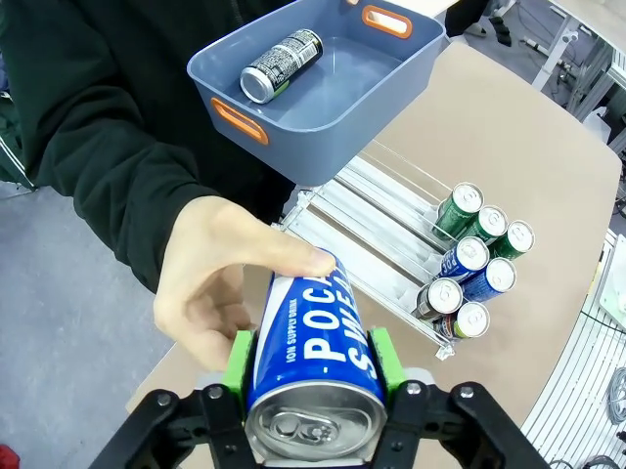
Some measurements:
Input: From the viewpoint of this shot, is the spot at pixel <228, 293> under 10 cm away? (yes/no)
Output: no
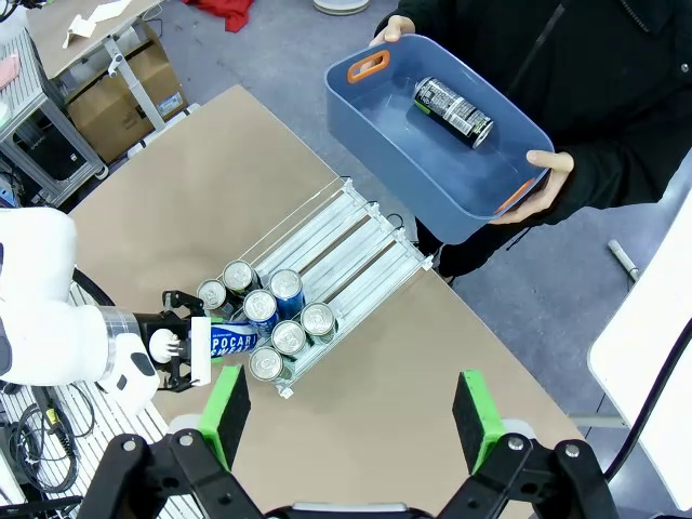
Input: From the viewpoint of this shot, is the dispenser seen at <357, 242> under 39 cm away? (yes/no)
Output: no
